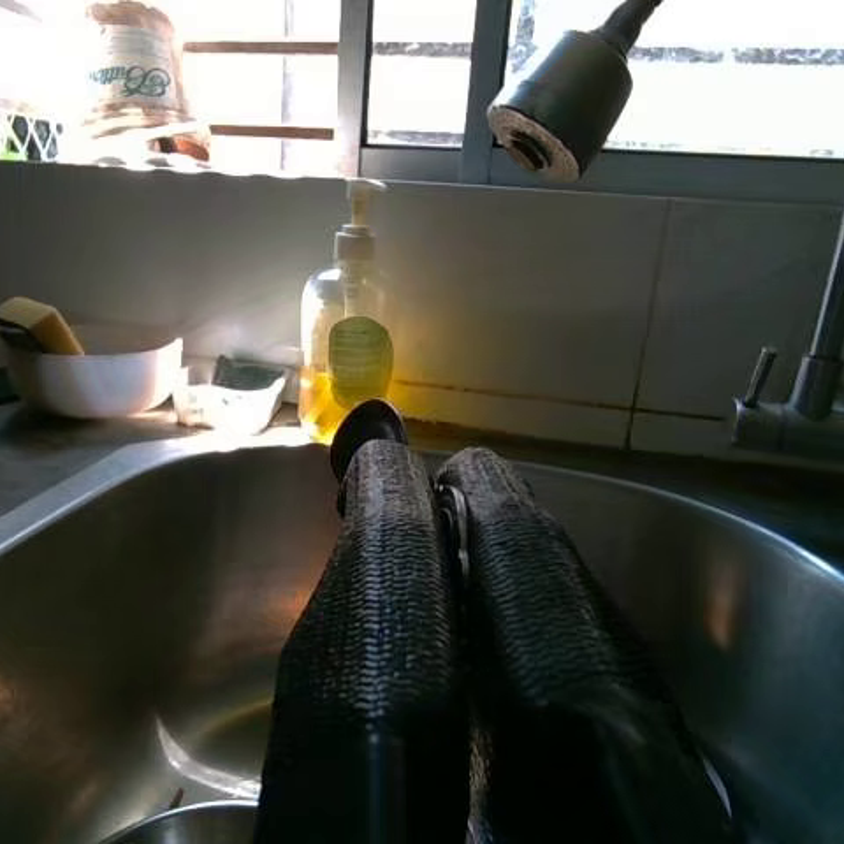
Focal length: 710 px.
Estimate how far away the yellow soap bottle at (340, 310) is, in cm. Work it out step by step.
True size ≈ 6.2 cm
Edge pixels: (301, 310), (384, 312)
Size in pixels = √((384 - 301)² + (312 - 310)²) = 83 px
Distance = focal length × true size / size in pixels = 710 × 6.2 / 83 = 53.0 cm
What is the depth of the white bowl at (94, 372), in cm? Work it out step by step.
True size ≈ 12.9 cm
Edge pixels: (9, 372), (181, 372)
Size in pixels = 181 - 9 = 172 px
Distance = focal length × true size / size in pixels = 710 × 12.9 / 172 = 53.2 cm
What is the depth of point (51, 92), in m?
0.861
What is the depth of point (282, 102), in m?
0.915
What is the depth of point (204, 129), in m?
0.923
